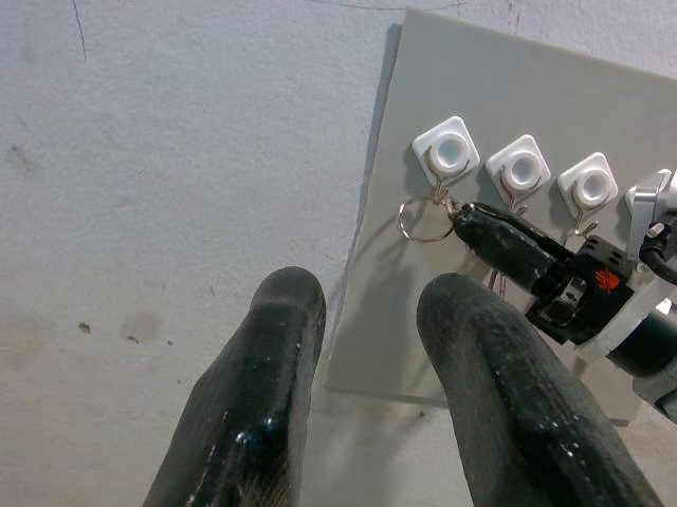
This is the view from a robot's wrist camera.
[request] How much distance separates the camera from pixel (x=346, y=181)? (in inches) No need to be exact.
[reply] 13 inches.
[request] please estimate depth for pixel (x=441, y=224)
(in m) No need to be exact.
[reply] 0.34 metres.
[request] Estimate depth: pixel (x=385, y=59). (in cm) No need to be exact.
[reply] 31 centimetres.
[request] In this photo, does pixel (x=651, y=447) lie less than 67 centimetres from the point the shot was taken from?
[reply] Yes.
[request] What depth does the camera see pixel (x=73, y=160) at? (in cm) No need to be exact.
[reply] 29 centimetres.
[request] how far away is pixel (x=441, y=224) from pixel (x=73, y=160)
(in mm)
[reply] 269 millimetres.
